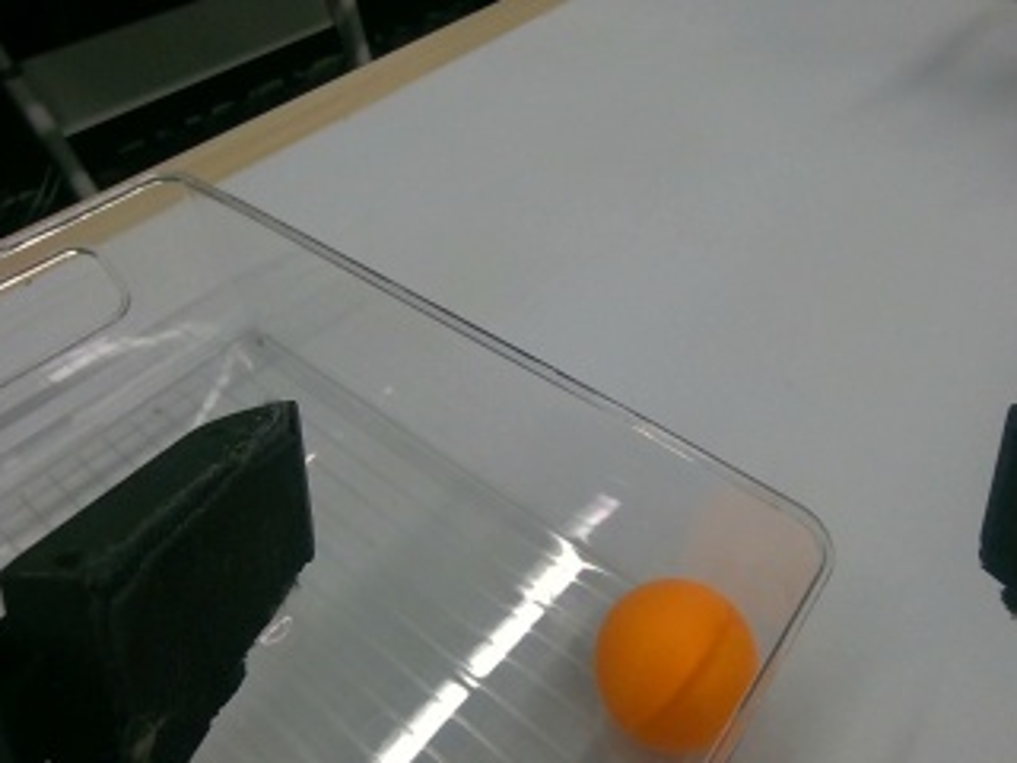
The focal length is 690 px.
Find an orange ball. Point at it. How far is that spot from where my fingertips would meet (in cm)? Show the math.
Where the fingertips would meet: at (643, 426), depth ~ 11.4 cm
Orange ball: at (675, 650), depth ~ 15.8 cm
Forward = object depth - fingertip depth = 15.8 - 11.4 = 4.4 cm
Right of the fingertips ~ 1.1 cm
Down from the fingertips ~ 5.4 cm
Total distance = sqrt(forward**2 + right**2 + down**2) = sqrt(4.4**2 + 1.1**2 + 5.4**2) = 7.1 cm
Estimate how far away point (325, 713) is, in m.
0.194
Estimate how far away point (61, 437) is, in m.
0.268
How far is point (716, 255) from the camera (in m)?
0.328
